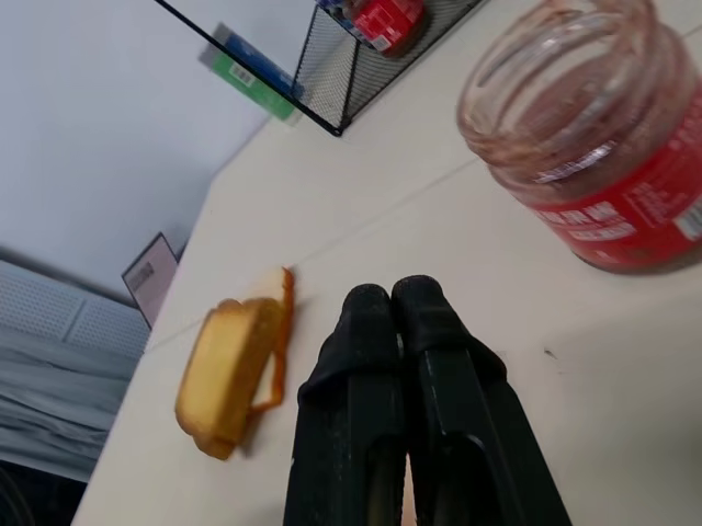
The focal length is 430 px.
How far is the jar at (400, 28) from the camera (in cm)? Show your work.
Real span ~ 5.9 cm
Edges: (358, 28), (425, 28)
Apparent span = 425 - 358 = 67 px
Distance from the camera = focal length * real span / apparent span = 430 * 5.9 / 67 = 37.9 cm
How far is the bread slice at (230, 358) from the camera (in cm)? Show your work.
Real span ~ 10.9 cm
Edges: (198, 447), (253, 299)
Apparent span = sqrt((253 - 198)**2 + (447 - 299)**2) = 158 px
Distance from the camera = focal length * real span / apparent span = 430 * 10.9 / 158 = 29.7 cm
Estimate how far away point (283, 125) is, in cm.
62.2
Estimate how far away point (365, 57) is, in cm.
48.3
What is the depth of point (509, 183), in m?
0.130
